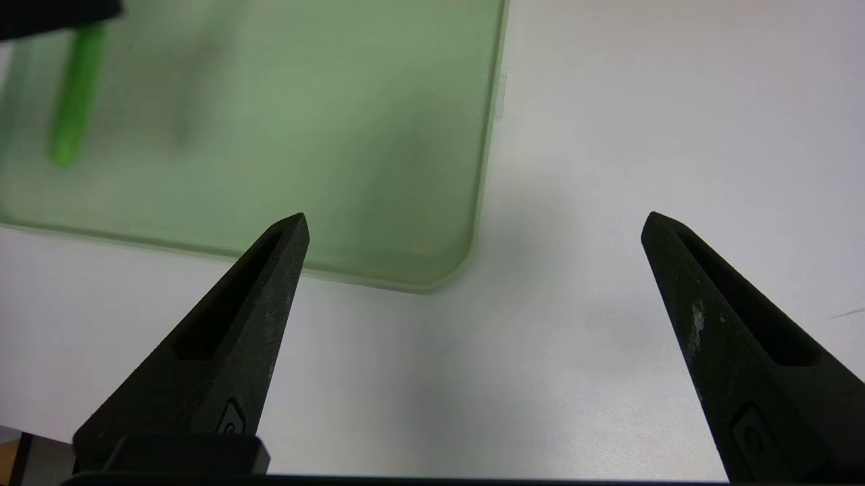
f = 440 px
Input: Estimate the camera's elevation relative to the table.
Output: 10.4 inches
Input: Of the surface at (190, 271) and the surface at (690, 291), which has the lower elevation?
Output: the surface at (190, 271)
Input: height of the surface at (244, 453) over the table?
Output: 8.4 inches
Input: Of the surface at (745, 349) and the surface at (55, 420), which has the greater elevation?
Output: the surface at (745, 349)
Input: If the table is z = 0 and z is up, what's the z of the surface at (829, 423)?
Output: 7.6 inches
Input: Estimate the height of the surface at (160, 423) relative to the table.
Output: 8.3 inches
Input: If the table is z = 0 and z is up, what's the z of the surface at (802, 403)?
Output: 7.5 inches
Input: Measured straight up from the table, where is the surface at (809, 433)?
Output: 7.6 inches
